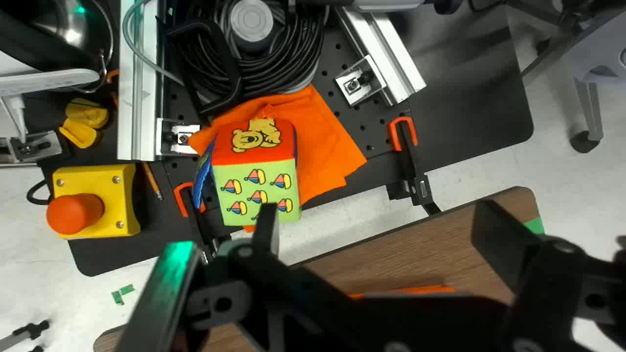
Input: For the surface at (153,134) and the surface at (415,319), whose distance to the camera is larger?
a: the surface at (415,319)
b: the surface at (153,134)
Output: b
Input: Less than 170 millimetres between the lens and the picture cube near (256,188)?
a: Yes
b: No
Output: b
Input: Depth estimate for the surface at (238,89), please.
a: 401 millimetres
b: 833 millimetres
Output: a
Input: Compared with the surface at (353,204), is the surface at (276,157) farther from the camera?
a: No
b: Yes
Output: a
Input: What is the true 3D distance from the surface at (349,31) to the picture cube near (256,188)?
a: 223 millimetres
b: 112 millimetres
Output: a
